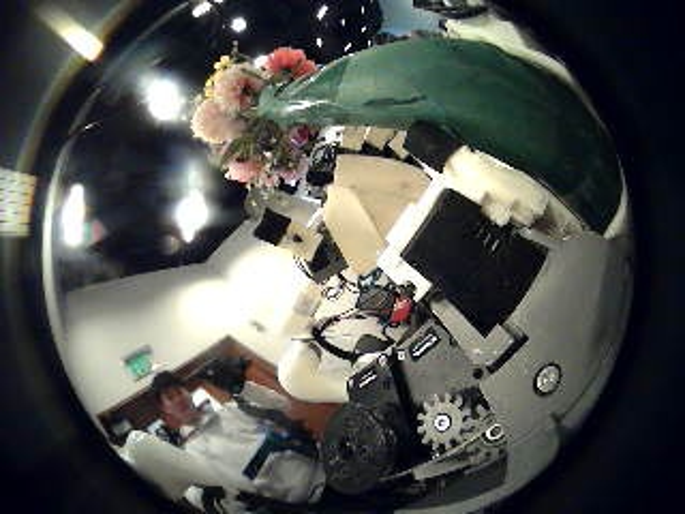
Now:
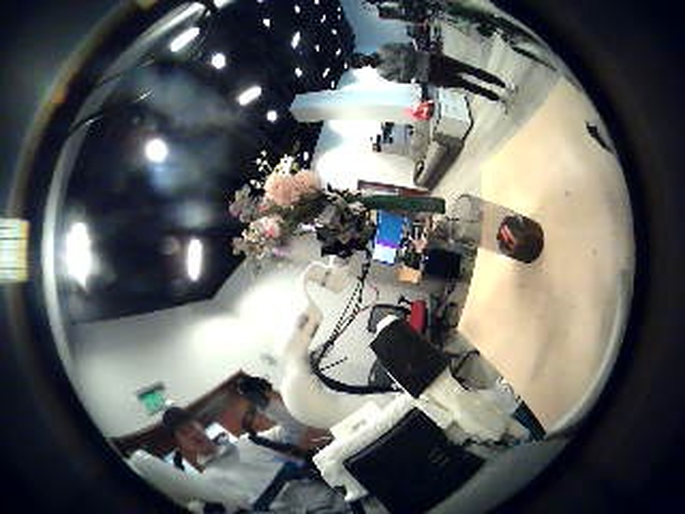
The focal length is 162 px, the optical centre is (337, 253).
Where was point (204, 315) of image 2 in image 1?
[195, 279]
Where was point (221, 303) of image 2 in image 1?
[213, 267]
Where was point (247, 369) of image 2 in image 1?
[235, 334]
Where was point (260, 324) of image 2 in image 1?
[250, 290]
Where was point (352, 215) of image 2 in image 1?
moved
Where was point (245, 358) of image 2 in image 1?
[233, 323]
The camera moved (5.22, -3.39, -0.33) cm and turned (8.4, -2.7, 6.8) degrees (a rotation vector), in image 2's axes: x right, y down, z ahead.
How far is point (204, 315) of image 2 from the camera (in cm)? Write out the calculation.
In image 1: (195, 279)
Lens distortion: too large to triangulate
Depth ~ 182.4 cm
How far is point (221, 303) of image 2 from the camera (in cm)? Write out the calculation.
In image 1: (213, 267)
Lens distortion: too large to triangulate
Depth ~ 214.2 cm
